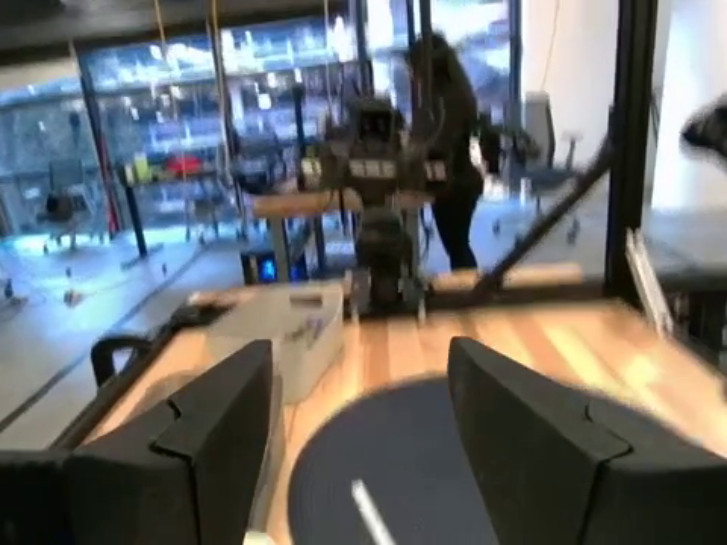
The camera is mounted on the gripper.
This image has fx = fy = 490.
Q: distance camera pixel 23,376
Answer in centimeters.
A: approximately 252.9 centimeters
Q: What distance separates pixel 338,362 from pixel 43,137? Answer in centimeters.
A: approximately 519.3 centimeters
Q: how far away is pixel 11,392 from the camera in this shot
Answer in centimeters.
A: approximately 237.4 centimeters
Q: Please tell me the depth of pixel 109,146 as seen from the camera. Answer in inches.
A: approximately 182.0 inches
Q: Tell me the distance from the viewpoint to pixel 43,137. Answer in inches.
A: approximately 179.5 inches
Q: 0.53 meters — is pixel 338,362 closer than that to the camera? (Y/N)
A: N
